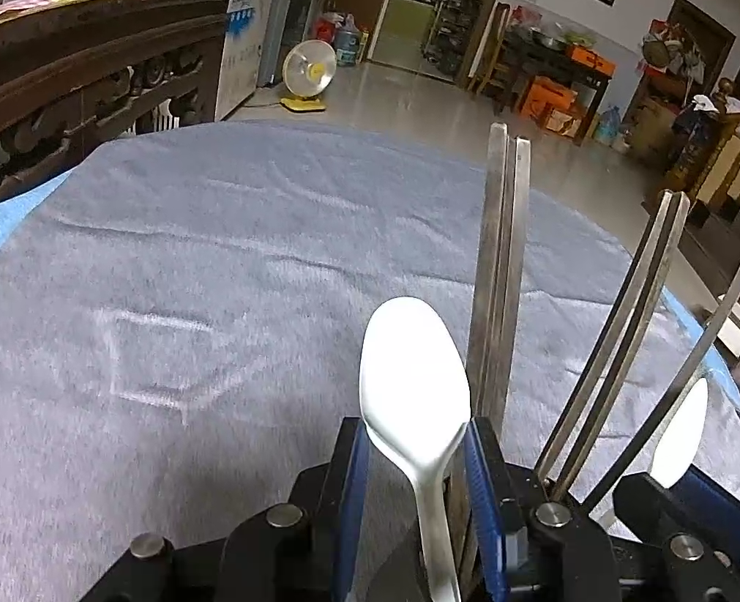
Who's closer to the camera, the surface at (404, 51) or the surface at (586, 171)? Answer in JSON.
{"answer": "surface at (586, 171)"}
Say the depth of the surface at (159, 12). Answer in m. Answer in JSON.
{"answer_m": 0.55}
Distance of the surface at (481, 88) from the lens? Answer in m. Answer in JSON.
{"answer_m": 3.87}
